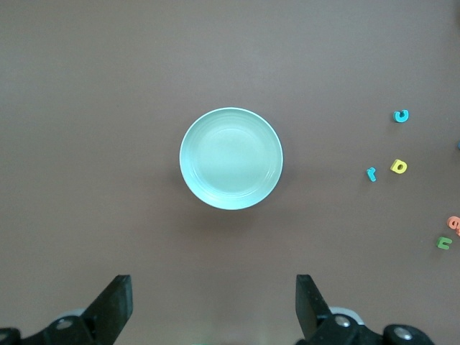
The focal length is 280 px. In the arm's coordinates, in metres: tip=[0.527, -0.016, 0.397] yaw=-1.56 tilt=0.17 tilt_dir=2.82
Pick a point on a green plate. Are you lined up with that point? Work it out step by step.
Green plate: at (230, 157)
Going straight down, the gripper lands at: (238, 156)
Error right in the image: about -0.016 m
Error up in the image: about -0.002 m
Image right, in the arm's axes = (cos(yaw), sin(yaw)) = (cos(-1.56), sin(-1.56)) = (0.011, -1.000)
Image up, in the arm's axes = (-sin(yaw), cos(yaw)) = (1.000, 0.011)
Move = error right * image right + error up * image up = -0.016 * (0.011, -1.000) + (-0.002) * (1.000, 0.011) = (-0.002, 0.016) m
Target = tip + move = (0.527, -0.016) + (-0.002, 0.016) = (0.525, 0.000) m
Length of the move = sqrt((-0.002)^2 + 0.016^2) = 0.016 m
Lined up (within 0.02 m)? 0.016 < 0.02, so yes
